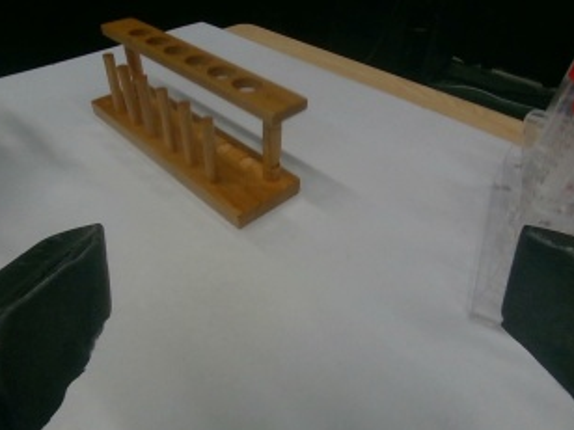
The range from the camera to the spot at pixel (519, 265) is 8.5 centimetres.
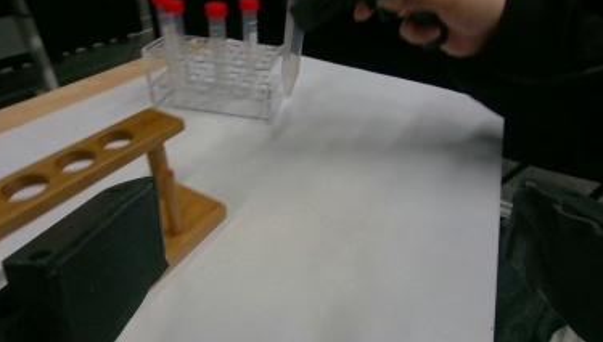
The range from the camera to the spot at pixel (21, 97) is 167.5 centimetres.
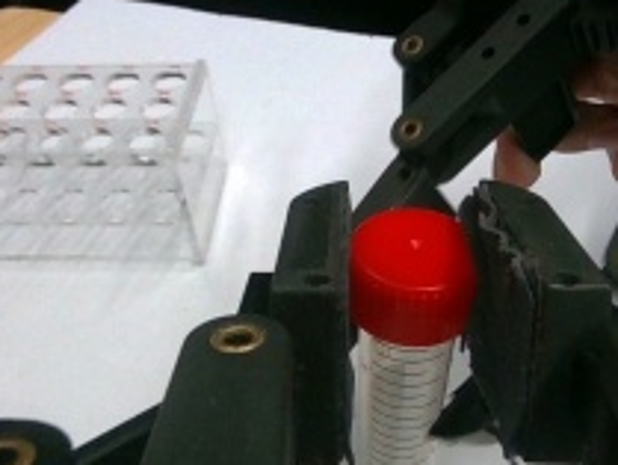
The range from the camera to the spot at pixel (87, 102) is 32.1 centimetres.
